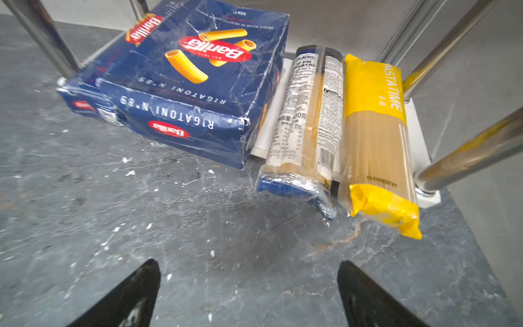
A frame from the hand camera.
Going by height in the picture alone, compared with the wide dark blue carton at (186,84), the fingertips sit lower.
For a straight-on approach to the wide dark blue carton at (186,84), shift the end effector 5.9 cm left and 7.2 cm up.
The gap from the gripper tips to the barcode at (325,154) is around 13.7 cm.
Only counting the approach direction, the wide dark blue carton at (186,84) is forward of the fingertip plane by 12.8 cm.
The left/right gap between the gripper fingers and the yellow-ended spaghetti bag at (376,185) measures 12.0 cm right.
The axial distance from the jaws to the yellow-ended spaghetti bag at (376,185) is 8.0 cm.
